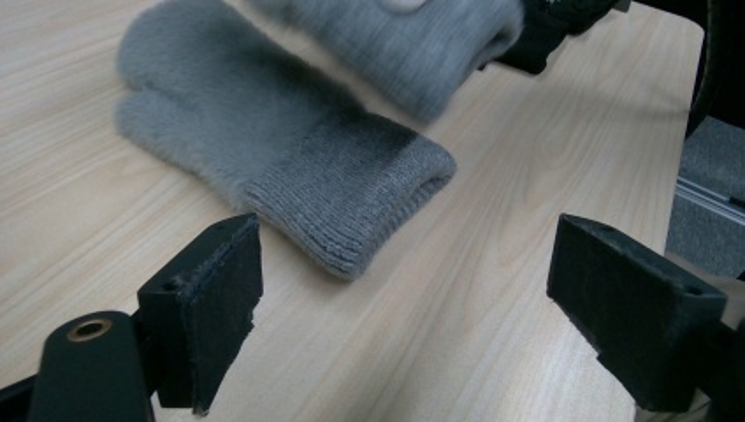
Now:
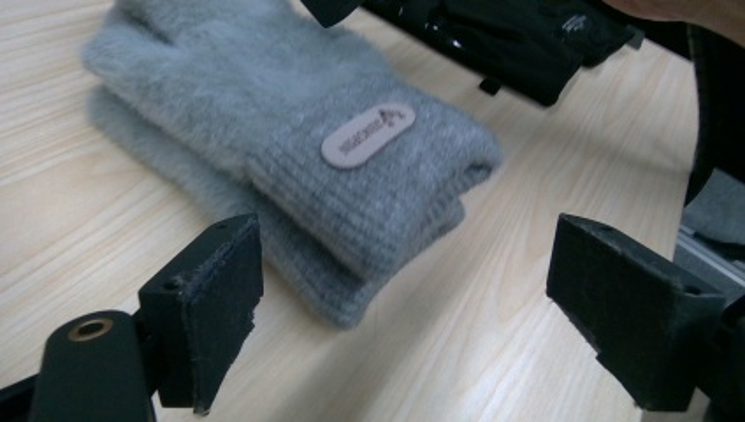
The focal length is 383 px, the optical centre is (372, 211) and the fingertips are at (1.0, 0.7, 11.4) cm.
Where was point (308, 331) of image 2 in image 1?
[321, 286]
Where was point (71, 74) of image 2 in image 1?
[98, 96]
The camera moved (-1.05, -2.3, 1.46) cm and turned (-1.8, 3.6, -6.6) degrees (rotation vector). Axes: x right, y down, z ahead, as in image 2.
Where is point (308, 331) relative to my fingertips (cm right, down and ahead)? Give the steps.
Same point in image 1: (321, 286)
Lens distortion: small
Corrected for the turn = (321, 286) rotated by (1.8, -3.6, 6.6) degrees = (289, 267)
Shift in y = 267 − 331 = -64 px
Pixels from centre = 267 − 211 = 56 px
Depth = (focal length × move down − pixels from centre × move ahead) ÷ shift = (383 × (-2.3) − 56 × 1.46) ÷ (-64) = (-880.9 − 81.76) ÷ (-64) = -962.66 ÷ (-64) = 15.0 cm
Right of the camera = (x − centre x) × depth ÷ focal length = (308 − 372) × 15.0 ÷ 383 = -2.5 cm
Down from the camera = (y − centre y) × depth ÷ focal length = (331 − 211) × 15.0 ÷ 383 = 4.7 cm
From the fingertips = (right, down, depth) − fingertips = (-2.5, 4.7, 15.0) − (1.0, 0.7, 11.4) = (-3.5, 4.0, 3.6) cm
Between the fingers? no
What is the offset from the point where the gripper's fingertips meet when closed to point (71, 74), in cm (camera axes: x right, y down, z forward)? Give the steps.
Same point in image 1: (98, 96)
Lens distortion: small
Corrected for the turn = (98, 96) rotated by (1.8, -3.6, 6.6) degrees = (73, 43)
Shift in y = 43 − 74 = -31 px
Pixels from centre = 43 − 211 = -168 px
Depth = (focal length × move down − pixels from centre × move ahead) ÷ shift = (383 × (-2.3) − (-168) × 1.46) ÷ (-31) = (-880.9 − (-245.28)) ÷ (-31) = -635.62 ÷ (-31) = 20.5 cm
Right of the camera ≈ -16.3 cm
Down from the camera ≈ -7.4 cm
From the fingertips = (right, down, depth) − fingertips = (-16.3, -7.4, 20.5) − (1.0, 0.7, 11.4) = (-17.3, -8.1, 9.1) cm
Between the fingers? no
